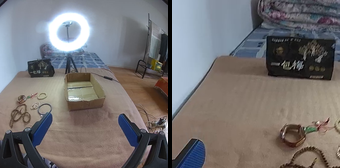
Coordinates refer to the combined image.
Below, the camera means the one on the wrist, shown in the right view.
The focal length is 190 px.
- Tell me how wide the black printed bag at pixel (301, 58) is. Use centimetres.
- The black printed bag at pixel (301, 58): about 13.9 centimetres.
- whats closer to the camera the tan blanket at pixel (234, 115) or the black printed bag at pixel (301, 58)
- The tan blanket is in front.
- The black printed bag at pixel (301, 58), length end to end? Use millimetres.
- close to 233 millimetres
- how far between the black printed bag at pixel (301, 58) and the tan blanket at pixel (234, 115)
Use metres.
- Looks like 0.300 metres.
